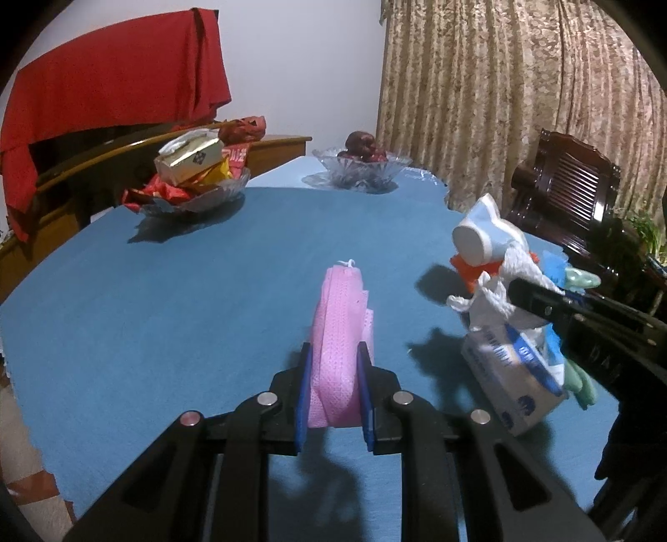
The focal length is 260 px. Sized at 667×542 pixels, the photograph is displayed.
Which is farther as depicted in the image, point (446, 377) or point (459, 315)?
point (459, 315)

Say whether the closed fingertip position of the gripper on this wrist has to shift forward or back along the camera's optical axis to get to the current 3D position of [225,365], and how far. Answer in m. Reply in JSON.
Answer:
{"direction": "forward", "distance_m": 0.076}

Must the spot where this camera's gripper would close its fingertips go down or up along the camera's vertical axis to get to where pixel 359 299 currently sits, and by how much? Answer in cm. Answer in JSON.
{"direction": "up", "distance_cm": 2.7}

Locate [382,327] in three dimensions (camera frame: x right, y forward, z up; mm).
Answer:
(50, 252, -44)

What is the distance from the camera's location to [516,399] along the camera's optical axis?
14.4cm

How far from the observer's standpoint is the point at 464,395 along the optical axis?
0.610 ft

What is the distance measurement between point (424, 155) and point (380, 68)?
3.395 feet

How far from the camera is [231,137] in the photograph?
1.099 m

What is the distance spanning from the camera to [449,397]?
7.30 inches

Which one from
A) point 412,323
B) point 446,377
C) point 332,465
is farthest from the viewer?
point 412,323

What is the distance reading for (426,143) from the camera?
6.449 feet

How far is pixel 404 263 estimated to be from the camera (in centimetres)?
35.0

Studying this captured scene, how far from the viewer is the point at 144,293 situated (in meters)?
0.274

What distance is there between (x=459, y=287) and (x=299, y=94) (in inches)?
73.79

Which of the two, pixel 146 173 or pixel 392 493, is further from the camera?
pixel 146 173

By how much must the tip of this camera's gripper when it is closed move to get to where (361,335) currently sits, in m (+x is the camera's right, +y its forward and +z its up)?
(0.014, -0.005, 0.009)

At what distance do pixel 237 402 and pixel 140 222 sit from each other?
0.545 m

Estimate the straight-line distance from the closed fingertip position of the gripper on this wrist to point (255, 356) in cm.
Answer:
11.6

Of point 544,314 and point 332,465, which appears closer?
point 544,314

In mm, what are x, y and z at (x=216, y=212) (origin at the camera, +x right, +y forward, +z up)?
(-249, 485, 151)

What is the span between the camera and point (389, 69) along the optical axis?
1.795 m

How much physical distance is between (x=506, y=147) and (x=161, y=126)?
2330 millimetres

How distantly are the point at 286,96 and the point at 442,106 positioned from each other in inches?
52.13

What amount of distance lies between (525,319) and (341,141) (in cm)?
227.3

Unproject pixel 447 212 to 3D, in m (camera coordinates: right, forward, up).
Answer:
(0.253, 0.515, 0.160)

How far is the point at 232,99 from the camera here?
1.188m

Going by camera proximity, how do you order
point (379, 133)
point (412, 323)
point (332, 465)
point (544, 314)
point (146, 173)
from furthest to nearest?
point (379, 133) → point (146, 173) → point (412, 323) → point (332, 465) → point (544, 314)
